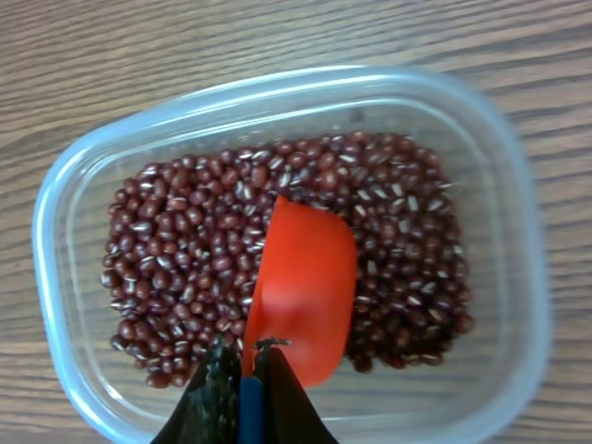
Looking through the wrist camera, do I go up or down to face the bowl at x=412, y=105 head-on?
up
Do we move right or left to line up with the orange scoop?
right
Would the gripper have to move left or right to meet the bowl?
right
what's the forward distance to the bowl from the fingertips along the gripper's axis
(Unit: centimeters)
about 5 centimetres
